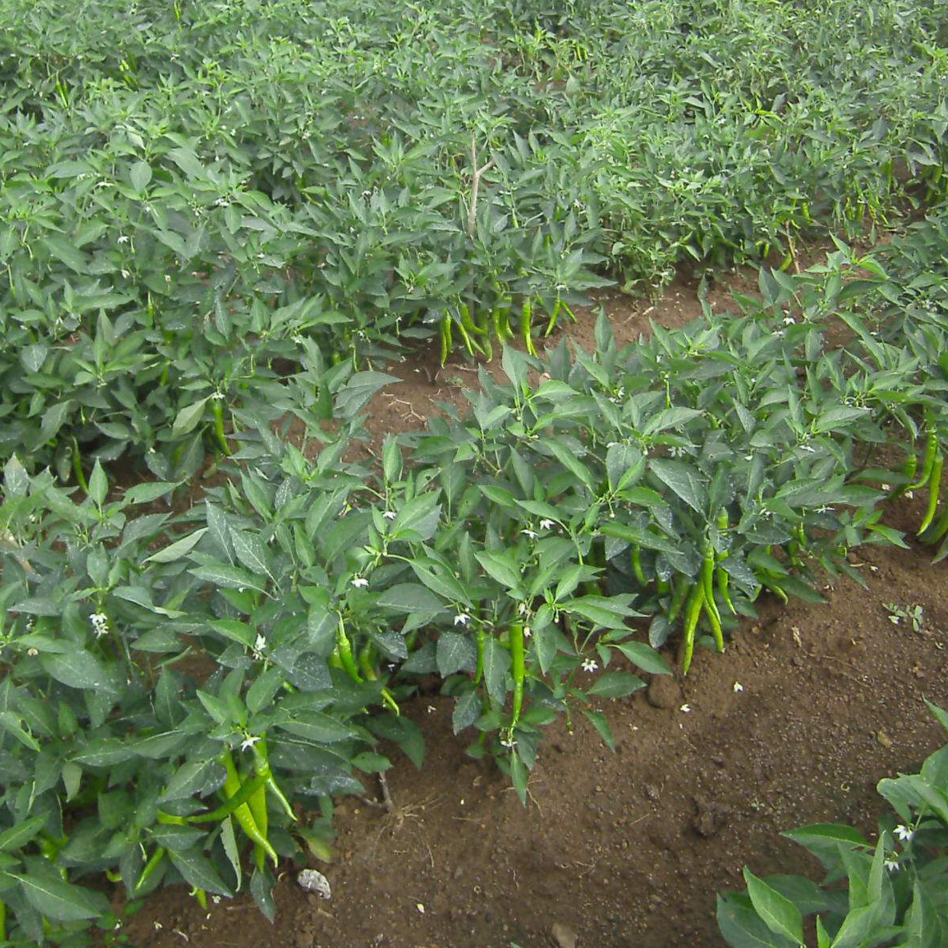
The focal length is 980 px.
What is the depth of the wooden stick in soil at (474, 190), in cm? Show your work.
Endpoints: (475, 137), (471, 234)
True size ≈ 31.7 cm
Size in pixels = sqrt((475 - 471)^2 + (234 - 137)^2) = 97 px
Distance = focal length * true size / size in pixels = 980 * 31.7 / 97 = 320.3 cm
